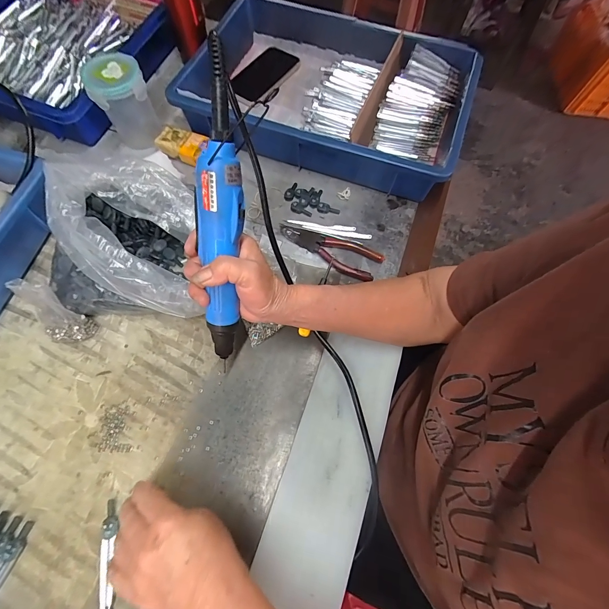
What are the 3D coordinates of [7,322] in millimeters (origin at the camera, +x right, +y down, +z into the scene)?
(-380, 23, 397)

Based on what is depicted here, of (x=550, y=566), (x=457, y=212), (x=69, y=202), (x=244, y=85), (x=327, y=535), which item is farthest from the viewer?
(x=457, y=212)

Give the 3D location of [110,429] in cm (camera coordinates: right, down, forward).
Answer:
(-22.3, 14.4, 35.6)

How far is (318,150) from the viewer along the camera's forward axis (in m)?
0.437

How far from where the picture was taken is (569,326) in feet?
0.630

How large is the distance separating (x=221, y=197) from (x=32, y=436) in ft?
1.157

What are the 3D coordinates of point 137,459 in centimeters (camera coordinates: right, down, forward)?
(-18.7, 17.3, 34.7)

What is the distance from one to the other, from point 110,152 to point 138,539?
0.543m

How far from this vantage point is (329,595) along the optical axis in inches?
11.41

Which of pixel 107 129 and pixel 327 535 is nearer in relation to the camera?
pixel 327 535

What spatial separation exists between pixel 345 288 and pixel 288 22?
528 mm

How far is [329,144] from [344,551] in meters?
0.475

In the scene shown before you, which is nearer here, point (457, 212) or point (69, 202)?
point (69, 202)

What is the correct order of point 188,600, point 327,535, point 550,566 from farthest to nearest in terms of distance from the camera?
point 327,535 → point 188,600 → point 550,566

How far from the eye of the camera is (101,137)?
0.501m

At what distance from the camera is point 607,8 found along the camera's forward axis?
3.575ft

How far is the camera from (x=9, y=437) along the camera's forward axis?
1.153ft

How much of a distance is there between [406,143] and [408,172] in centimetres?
12.1

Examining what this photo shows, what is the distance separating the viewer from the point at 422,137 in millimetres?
492

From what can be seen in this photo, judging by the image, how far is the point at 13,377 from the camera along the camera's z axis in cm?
37.4

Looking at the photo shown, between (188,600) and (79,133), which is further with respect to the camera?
(79,133)

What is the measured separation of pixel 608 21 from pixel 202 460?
1.896m

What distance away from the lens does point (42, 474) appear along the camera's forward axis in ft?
1.110
